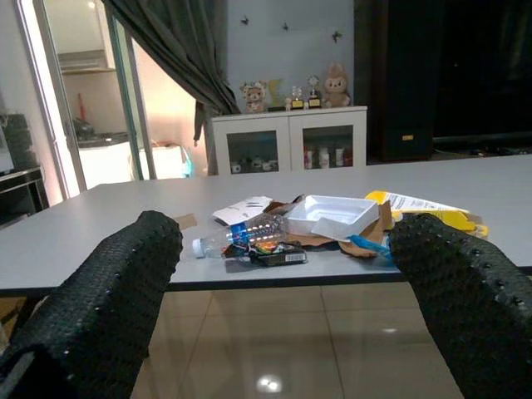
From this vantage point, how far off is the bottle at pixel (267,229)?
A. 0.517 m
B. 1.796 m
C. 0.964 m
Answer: A.
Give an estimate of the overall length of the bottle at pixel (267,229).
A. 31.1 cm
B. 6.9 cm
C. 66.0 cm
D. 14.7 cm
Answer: D.
